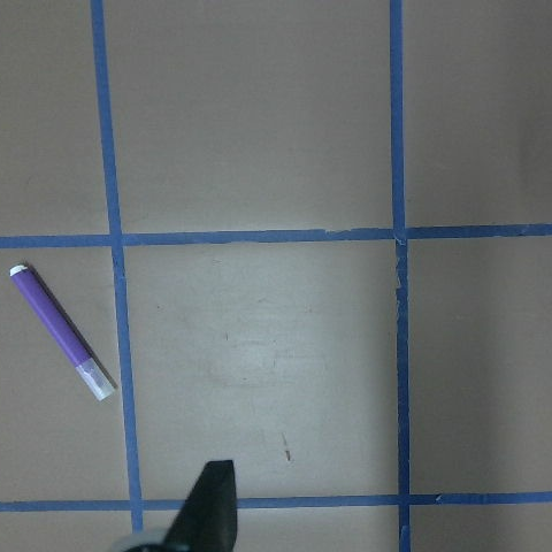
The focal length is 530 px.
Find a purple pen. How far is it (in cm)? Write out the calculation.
Pixel: (30, 286)
Endpoints: (15, 266), (108, 396)
Size in pixels = sqrt((108 - 15)^2 + (396 - 266)^2) = 160 px
Real size: about 13.5 cm
Depth = focal length * real size / size in pixels = 530 * 13.5 / 160 = 44.7 cm
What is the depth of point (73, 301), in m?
0.460
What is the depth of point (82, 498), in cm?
48.3
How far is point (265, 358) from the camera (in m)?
0.466
